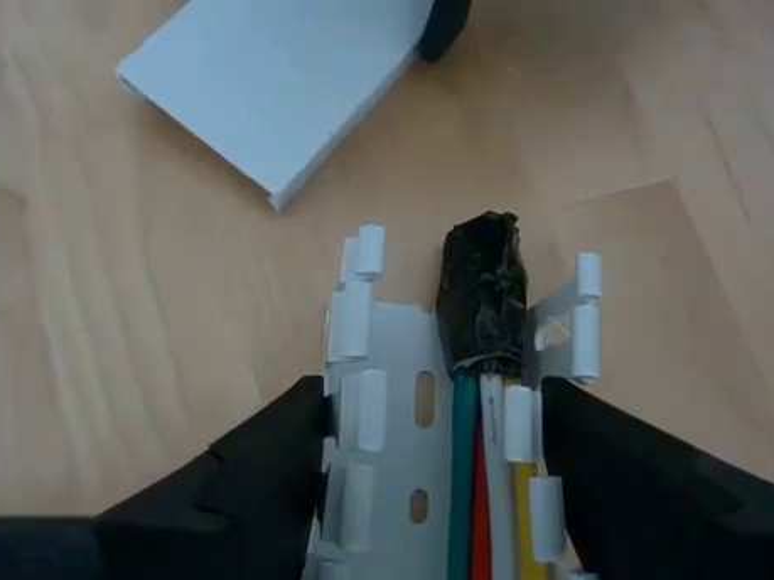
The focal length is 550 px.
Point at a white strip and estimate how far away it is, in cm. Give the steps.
Location: (545, 488)
Edge pixels: (544, 477), (550, 563)
Size in pixels = sqrt((550 - 544)^2 + (563 - 477)^2) = 86 px
Real size: about 1.3 cm
Distance from the camera = focal length * real size / size in pixels = 550 * 1.3 / 86 = 8.3 cm
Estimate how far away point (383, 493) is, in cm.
11.3
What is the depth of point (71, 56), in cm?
12.9
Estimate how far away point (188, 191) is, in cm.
12.5
